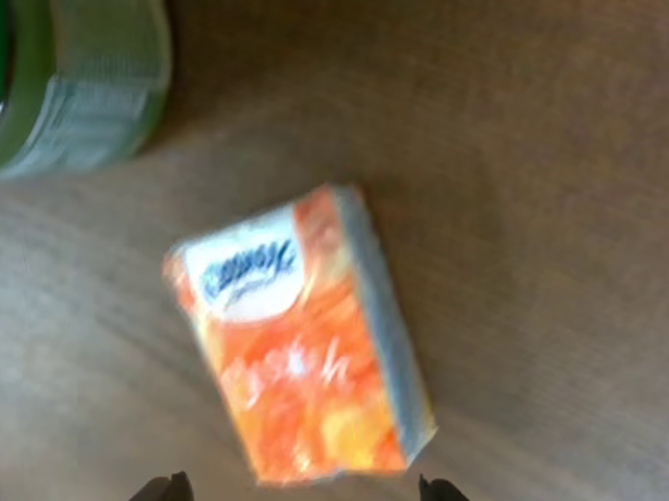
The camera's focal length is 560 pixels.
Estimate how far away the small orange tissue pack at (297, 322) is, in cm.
14.1
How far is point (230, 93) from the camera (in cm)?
15.8
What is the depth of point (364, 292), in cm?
13.0
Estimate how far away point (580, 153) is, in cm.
13.1
